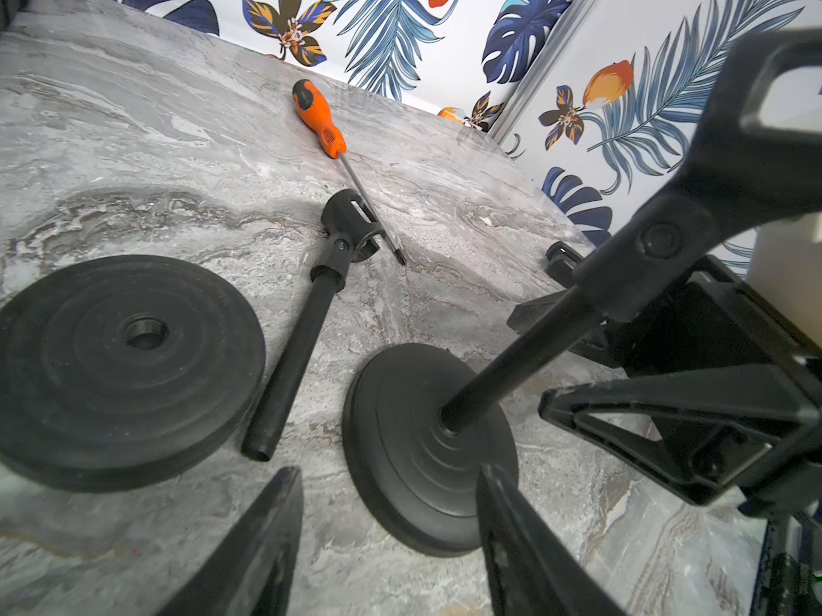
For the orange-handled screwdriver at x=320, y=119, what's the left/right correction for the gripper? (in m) 0.078 metres left
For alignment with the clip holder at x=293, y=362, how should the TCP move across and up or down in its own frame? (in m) 0.053 metres left, 0.027 metres down
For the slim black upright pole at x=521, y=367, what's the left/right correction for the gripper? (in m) 0.055 metres right
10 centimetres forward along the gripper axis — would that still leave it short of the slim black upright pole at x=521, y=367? No
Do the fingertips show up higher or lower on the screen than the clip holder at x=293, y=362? Lower
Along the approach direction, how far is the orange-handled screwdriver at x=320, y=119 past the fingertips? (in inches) Approximately 13.8 inches
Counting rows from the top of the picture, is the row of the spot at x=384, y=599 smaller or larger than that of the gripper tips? Larger
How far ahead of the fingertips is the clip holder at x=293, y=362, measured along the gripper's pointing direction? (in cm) Approximately 8.6 centimetres
